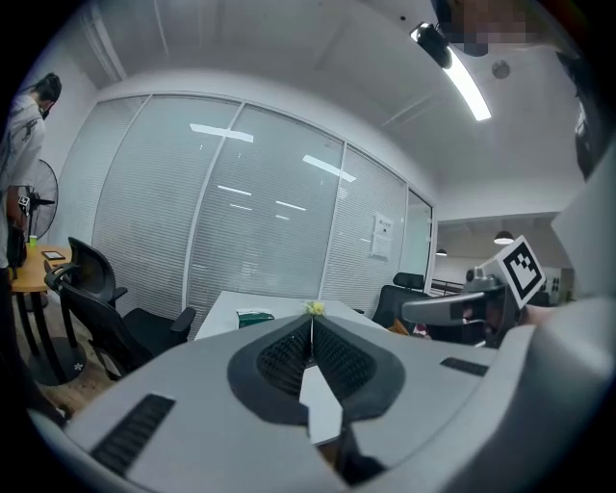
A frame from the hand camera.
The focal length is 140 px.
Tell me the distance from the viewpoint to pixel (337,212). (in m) 1.283 meters
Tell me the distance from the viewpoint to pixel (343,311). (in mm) 996 millimeters
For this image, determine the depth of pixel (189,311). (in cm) 69.7 centimeters
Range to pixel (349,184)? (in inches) 52.6 inches
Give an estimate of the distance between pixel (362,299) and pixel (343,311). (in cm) 52.4 centimeters
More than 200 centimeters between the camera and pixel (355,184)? no
